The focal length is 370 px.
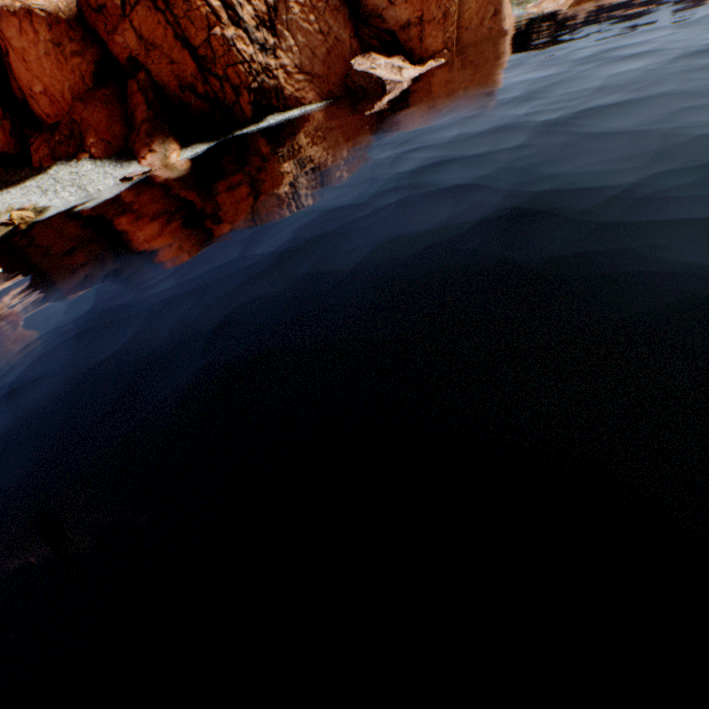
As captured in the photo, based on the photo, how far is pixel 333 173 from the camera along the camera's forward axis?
2069 centimetres

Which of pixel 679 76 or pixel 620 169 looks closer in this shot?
pixel 620 169

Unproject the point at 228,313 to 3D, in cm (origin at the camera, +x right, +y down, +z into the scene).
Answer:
(-430, -141, 1238)

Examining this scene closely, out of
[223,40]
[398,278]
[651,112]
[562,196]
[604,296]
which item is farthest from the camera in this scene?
[223,40]

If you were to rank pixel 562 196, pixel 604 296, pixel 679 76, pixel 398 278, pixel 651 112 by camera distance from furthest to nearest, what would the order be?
pixel 679 76, pixel 651 112, pixel 562 196, pixel 398 278, pixel 604 296

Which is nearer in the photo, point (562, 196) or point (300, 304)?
point (300, 304)

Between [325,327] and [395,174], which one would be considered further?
[395,174]

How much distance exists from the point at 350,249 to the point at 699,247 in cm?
994

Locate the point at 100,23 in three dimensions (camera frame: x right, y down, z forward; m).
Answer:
(-24.80, -32.31, 35.15)

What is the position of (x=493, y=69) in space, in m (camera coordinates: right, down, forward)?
(11.61, -23.97, 30.42)

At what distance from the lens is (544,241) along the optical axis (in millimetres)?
10992

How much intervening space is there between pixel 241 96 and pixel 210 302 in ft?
113

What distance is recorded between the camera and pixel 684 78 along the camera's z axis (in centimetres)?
1808

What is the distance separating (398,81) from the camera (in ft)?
117

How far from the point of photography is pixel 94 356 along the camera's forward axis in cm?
1244

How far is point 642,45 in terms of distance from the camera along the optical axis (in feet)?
80.1

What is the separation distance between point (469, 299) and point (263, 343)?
5.95m

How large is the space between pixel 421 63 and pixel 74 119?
37651 millimetres

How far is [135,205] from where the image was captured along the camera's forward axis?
1039 inches

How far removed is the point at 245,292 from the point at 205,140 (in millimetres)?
32919

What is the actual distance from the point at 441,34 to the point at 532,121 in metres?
32.0

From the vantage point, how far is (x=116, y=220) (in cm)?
2467

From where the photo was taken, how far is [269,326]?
11261mm
